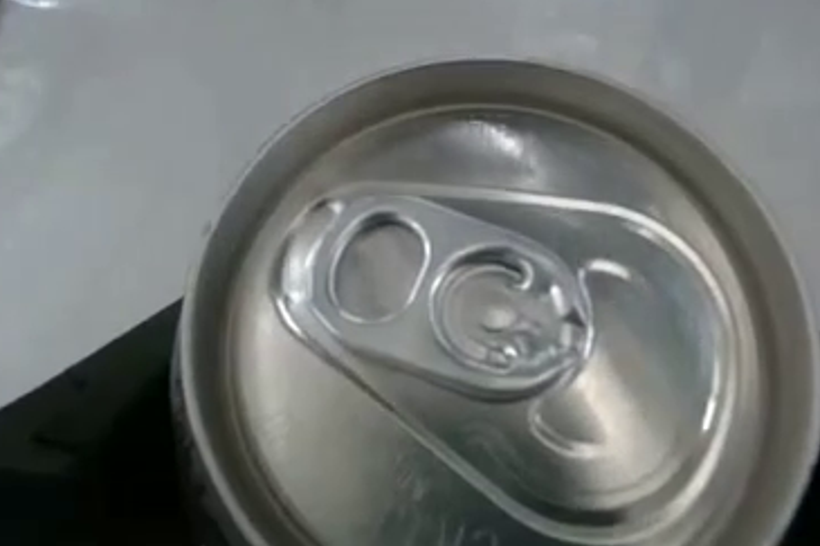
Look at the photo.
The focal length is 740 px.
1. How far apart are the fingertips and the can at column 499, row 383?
Roughly 0.046m
